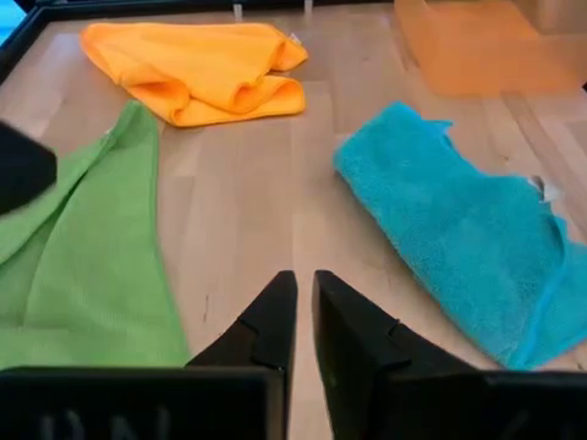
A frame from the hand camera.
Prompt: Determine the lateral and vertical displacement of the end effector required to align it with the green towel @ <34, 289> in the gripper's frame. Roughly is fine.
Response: It's 19cm to the left and 9cm down in the gripper's frame.

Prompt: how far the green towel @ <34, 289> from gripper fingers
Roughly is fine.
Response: Around 27cm to the green towel @ <34, 289>.

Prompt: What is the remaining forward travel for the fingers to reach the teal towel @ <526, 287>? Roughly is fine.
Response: Something like 15cm.

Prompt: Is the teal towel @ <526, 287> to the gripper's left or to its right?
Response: The answer is right.

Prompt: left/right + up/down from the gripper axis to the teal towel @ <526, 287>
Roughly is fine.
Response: In the tool frame, pointing the fingers straight at the teal towel @ <526, 287> calls for a shift of 17cm to the right and 8cm down.

